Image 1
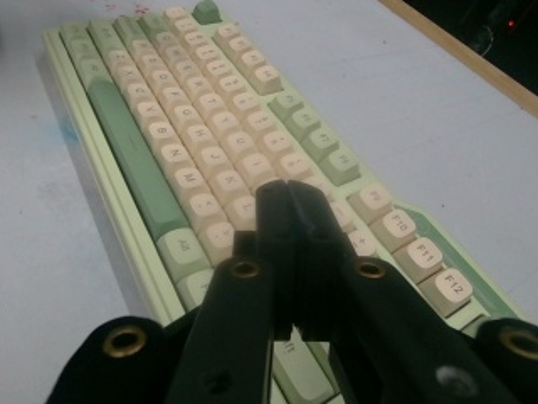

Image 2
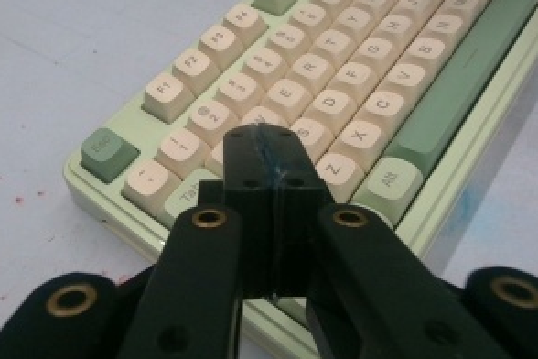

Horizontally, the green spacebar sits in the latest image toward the right.
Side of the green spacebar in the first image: left.
